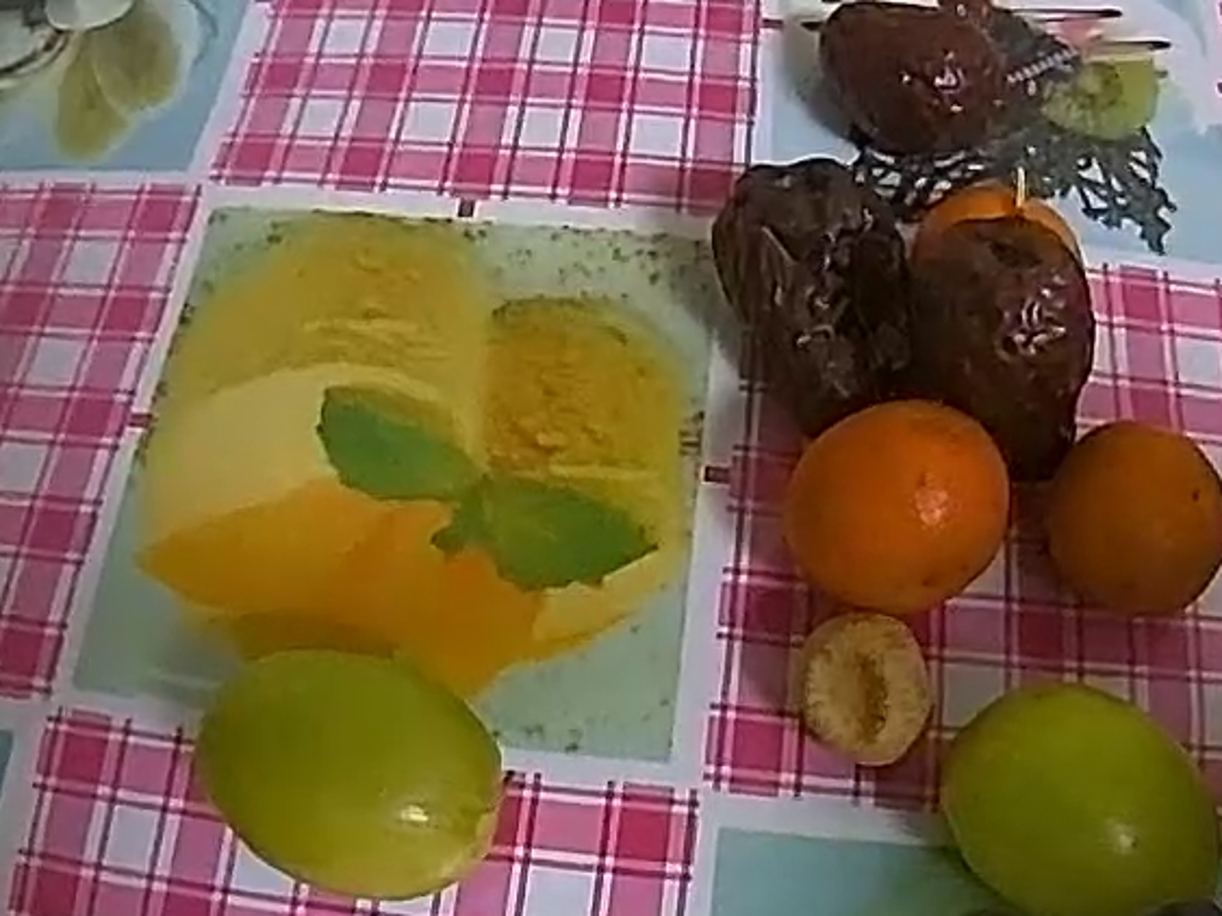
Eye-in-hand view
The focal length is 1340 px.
Input: To grasp the green fruit located at (x=350, y=769), what opening width is needed? Answer in millimeters. Just the number.
Output: 49
